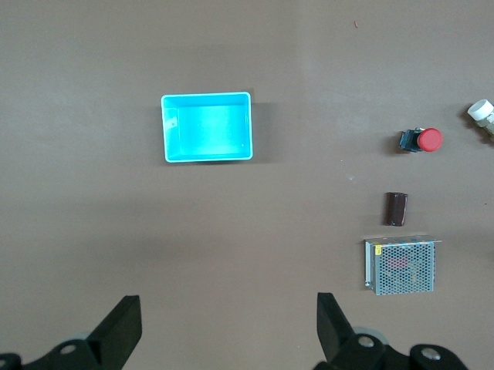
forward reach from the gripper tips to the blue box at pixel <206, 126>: 403 millimetres
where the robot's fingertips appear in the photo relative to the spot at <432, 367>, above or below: above
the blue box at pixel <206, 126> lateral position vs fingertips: left: 70 millimetres
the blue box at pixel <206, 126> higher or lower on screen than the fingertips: higher
